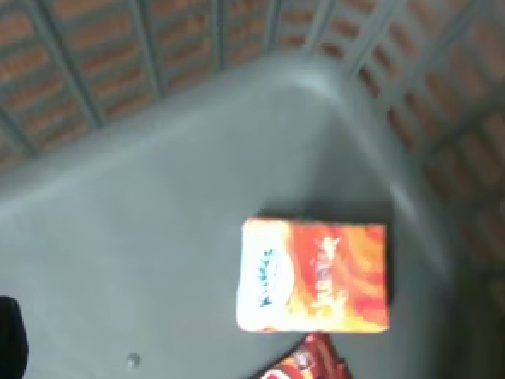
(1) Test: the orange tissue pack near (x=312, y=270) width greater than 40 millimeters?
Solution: yes
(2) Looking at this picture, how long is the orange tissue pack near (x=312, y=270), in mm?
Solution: Estimated 73 millimeters.
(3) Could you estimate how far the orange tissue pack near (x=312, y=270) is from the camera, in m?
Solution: 0.274 meters or so.
